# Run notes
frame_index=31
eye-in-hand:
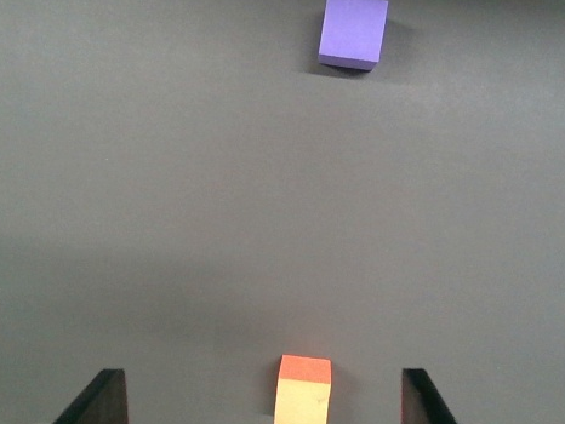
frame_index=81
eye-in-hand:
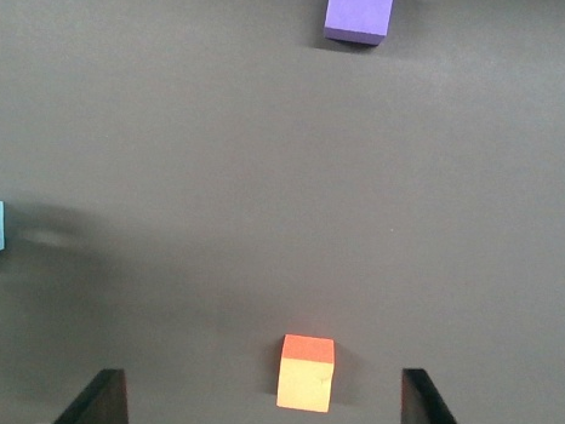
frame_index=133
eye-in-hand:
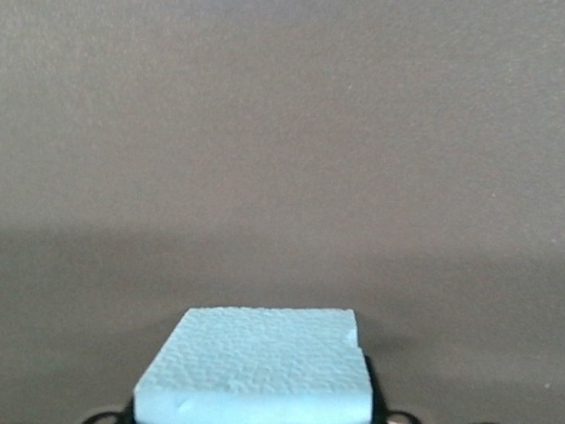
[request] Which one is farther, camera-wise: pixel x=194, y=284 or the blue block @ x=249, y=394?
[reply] pixel x=194, y=284
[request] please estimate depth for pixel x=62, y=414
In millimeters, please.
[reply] 178 mm
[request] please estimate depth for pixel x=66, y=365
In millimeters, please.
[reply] 175 mm
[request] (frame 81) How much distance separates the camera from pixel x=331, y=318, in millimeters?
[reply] 577 mm
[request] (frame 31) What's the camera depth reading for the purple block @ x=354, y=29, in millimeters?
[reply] 475 mm
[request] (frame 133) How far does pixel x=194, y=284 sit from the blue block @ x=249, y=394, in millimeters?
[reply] 65 mm
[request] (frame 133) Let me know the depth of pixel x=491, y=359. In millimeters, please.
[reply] 164 mm
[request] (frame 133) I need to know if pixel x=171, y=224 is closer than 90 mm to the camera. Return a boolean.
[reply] false
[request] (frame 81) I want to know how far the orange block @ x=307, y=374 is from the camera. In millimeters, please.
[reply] 530 mm
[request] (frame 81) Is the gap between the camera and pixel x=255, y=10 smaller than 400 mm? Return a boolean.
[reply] false
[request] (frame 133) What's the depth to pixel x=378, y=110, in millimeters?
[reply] 155 mm
